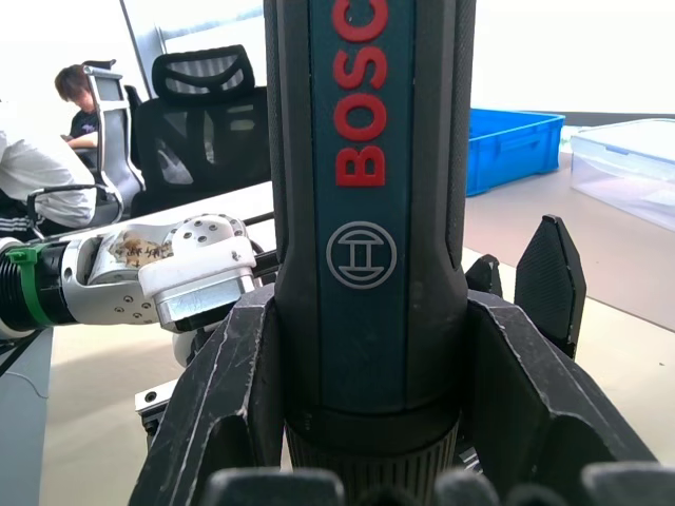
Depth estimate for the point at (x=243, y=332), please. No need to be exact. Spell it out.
Three inches.
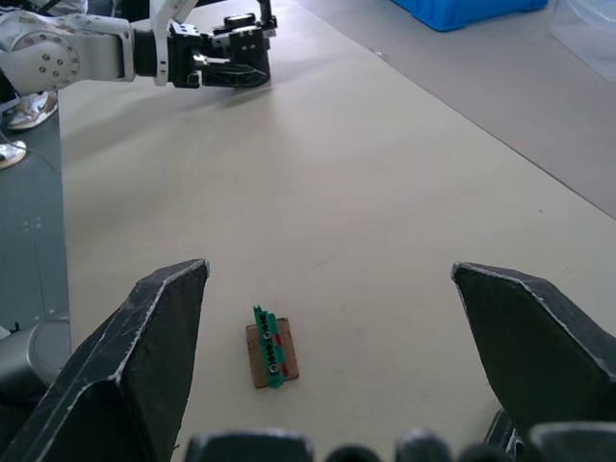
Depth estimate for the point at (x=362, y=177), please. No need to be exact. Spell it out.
Thirteen inches.
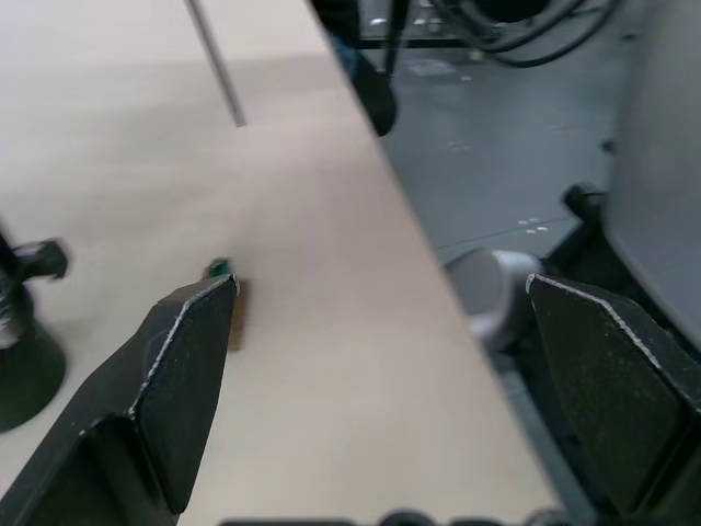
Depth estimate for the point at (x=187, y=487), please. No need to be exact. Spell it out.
Three inches.
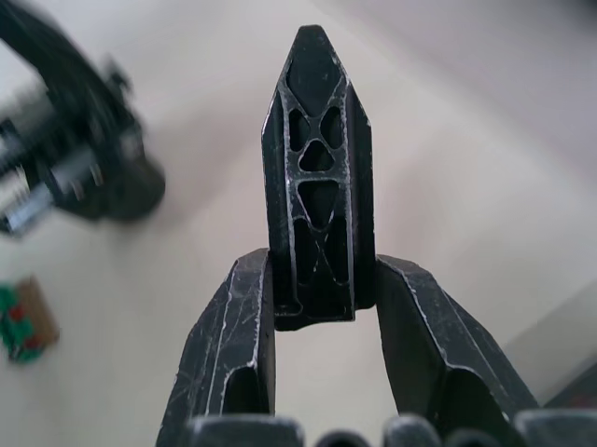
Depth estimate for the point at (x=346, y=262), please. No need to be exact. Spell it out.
Three inches.
